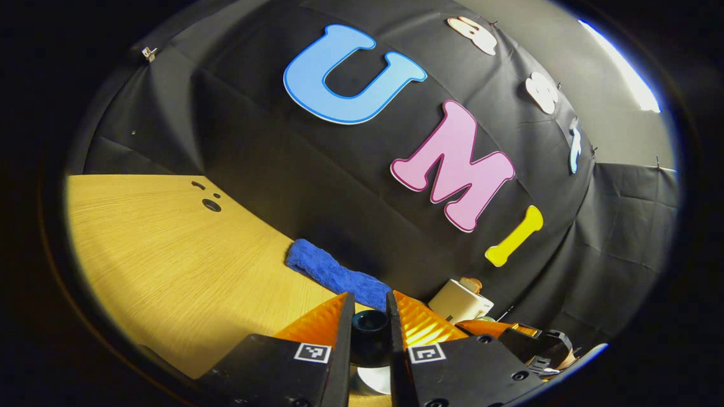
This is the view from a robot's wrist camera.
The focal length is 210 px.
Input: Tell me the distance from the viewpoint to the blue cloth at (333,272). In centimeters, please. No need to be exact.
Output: approx. 51 centimeters
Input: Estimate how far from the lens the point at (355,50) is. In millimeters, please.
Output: approx. 419 millimeters
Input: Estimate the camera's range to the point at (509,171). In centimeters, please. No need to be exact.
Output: approx. 55 centimeters
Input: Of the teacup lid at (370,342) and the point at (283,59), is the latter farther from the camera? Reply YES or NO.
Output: YES
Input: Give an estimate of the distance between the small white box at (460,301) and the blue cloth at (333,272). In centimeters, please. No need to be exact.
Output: approx. 43 centimeters
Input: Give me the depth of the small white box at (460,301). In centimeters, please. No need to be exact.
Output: approx. 56 centimeters
